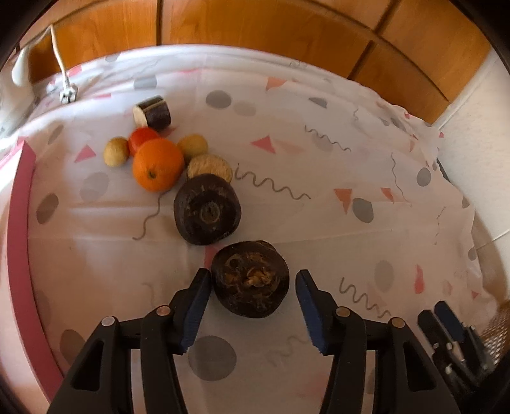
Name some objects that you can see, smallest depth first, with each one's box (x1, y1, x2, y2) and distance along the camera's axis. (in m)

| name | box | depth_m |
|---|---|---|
| dark brown round vegetable | [211, 241, 289, 318] | 0.101 |
| dark brown round vegetable | [174, 174, 241, 245] | 0.110 |
| orange fruit | [132, 138, 184, 192] | 0.114 |
| small yellow fruit | [103, 137, 130, 167] | 0.122 |
| orange fruit | [128, 127, 161, 156] | 0.126 |
| small yellow fruit | [187, 154, 233, 183] | 0.133 |
| dark cut vegetable piece | [133, 96, 171, 132] | 0.133 |
| small yellow fruit | [177, 134, 208, 165] | 0.138 |

